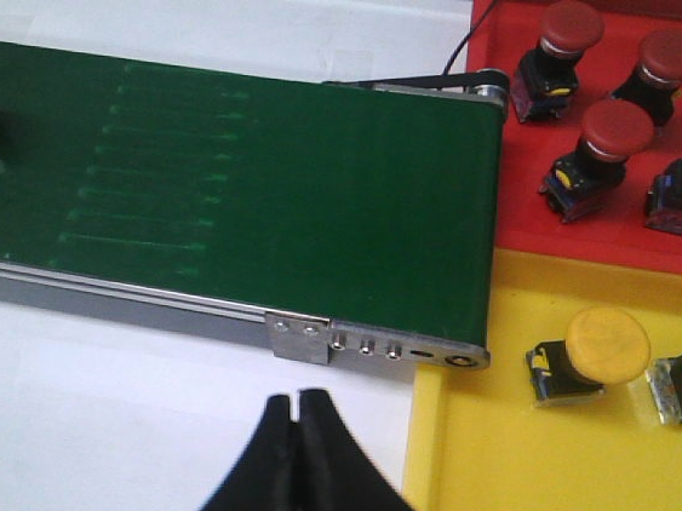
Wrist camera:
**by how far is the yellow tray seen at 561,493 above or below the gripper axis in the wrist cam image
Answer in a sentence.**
Move 0.154 m down.

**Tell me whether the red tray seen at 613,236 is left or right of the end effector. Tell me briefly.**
Going by the photo, right.

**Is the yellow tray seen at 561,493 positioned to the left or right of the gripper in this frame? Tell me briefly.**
Going by the photo, right.

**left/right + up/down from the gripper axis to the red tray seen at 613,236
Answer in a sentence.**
It's 0.201 m right and 0.041 m down in the gripper's frame.

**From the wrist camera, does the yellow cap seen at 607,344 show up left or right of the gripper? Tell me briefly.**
Right, that's it.

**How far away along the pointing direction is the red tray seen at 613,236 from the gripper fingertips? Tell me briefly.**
Something like 0.275 m.

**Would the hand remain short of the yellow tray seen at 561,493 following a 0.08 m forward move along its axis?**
Yes.

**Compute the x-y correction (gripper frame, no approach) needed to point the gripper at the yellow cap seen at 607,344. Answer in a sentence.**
Shift 0.144 m right and 0.058 m down.

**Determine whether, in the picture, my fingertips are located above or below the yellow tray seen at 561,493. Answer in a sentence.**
In the picture, the fingertips are above the yellow tray seen at 561,493.

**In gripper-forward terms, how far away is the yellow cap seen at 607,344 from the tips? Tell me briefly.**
0.157 m ahead.

